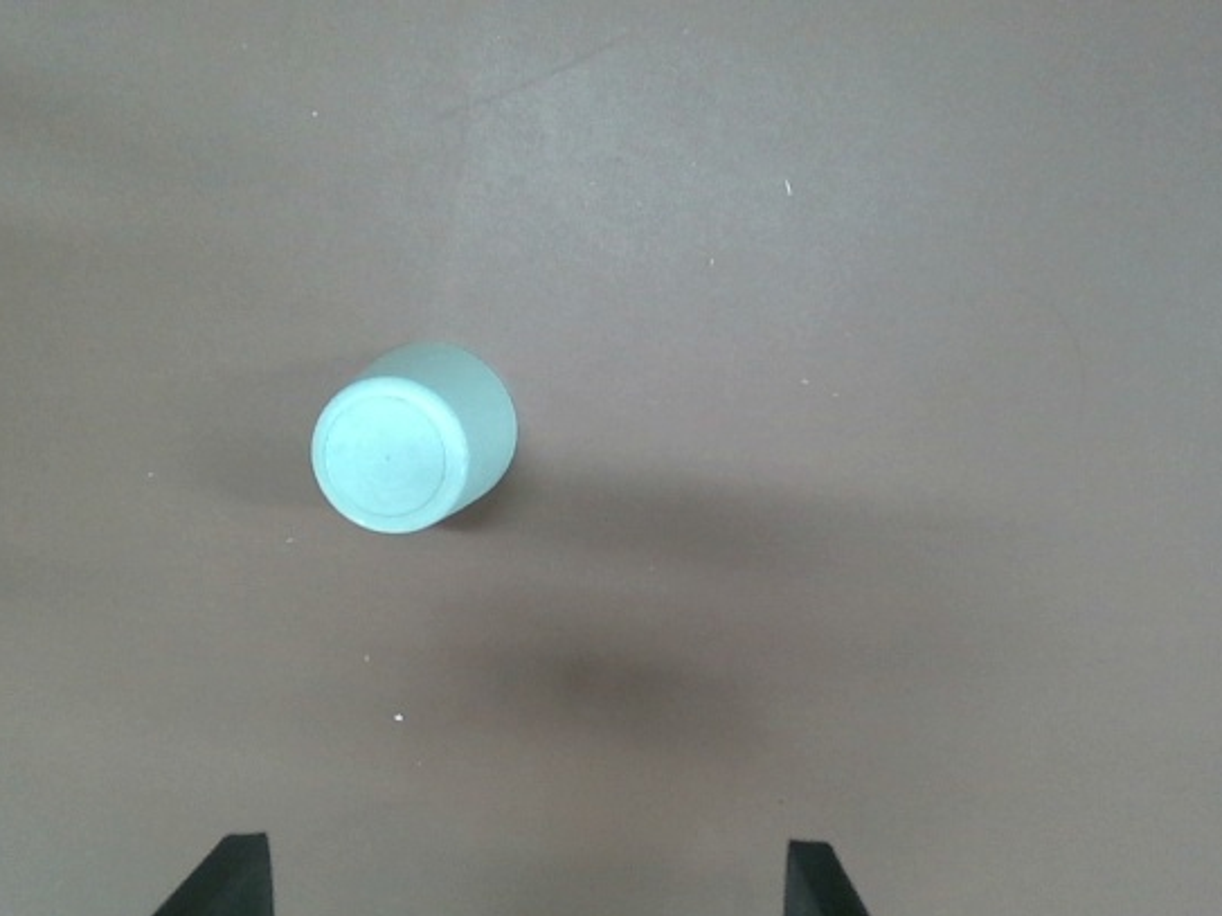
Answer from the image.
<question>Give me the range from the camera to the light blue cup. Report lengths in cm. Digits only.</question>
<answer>30.5</answer>
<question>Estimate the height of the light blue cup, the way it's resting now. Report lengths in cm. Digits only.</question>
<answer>8.5</answer>
